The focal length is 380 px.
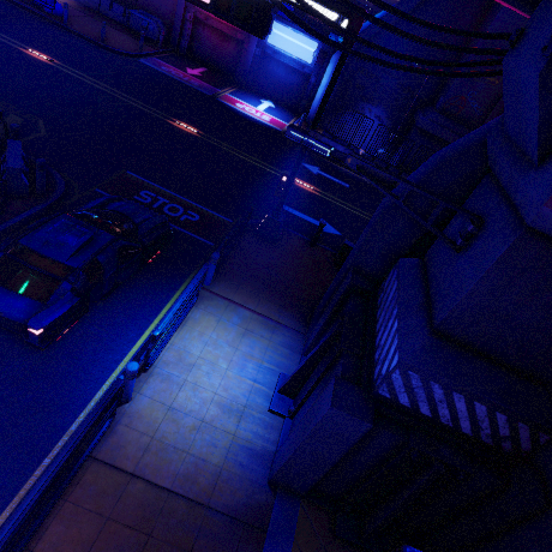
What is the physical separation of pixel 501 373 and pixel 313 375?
11.8 feet

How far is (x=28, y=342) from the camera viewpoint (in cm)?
718

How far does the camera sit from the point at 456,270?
5714mm

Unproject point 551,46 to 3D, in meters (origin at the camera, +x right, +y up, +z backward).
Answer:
(2.77, 2.31, -3.71)

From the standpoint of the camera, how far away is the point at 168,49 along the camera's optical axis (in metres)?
26.7

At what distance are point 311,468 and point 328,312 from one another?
11.8ft

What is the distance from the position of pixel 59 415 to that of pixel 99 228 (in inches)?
154

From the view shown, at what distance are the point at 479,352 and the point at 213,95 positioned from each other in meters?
22.8

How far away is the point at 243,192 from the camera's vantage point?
629 inches

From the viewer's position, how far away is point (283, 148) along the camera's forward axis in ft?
70.5

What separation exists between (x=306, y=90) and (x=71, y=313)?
24795mm

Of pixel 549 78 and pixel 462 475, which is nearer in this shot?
pixel 549 78

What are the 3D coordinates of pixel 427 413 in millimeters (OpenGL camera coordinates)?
(2449, -2203, -6047)

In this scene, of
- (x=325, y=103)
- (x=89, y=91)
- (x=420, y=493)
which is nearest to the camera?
(x=420, y=493)

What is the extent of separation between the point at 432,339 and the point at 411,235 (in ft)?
9.83

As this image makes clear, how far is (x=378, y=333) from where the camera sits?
23.3ft

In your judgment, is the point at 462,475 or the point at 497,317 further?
the point at 462,475

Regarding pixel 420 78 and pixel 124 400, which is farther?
pixel 420 78

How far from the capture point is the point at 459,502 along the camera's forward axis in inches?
257

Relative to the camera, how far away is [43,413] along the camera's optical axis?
7.17m

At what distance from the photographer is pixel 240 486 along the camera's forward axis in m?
7.18

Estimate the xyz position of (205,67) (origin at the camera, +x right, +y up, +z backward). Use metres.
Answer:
(-4.91, 14.82, -27.56)

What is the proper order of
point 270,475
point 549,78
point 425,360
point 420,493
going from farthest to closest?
point 270,475 > point 420,493 > point 425,360 > point 549,78
